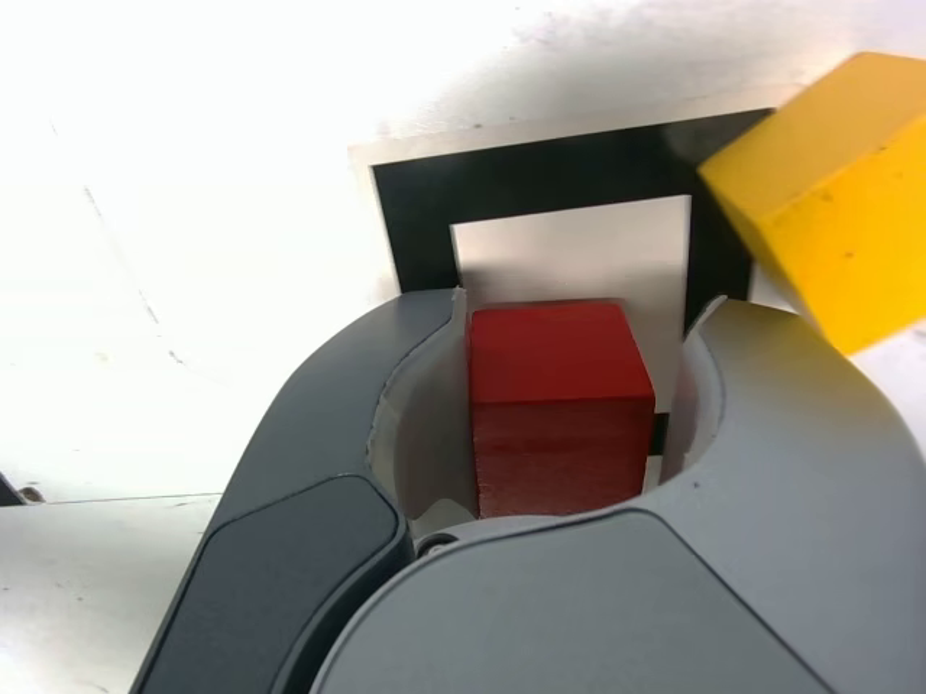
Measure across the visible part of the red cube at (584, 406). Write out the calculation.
Physical size ~ 3.8 cm
Edge pixels: (472, 411), (653, 404)
Size in the image = sqrt((653 - 472)**2 + (411 - 404)**2) = 181 px
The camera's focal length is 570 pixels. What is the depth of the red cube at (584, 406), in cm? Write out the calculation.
Depth = focal length * physical size / size in the image = 570 * 3.8 / 181 = 12.0 cm
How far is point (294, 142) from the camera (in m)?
0.142
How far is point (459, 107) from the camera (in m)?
0.135
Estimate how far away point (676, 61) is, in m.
0.127
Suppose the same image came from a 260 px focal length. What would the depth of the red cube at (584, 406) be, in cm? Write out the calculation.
Depth = focal length * physical size / size in the image = 260 * 3.8 / 181 = 5.5 cm
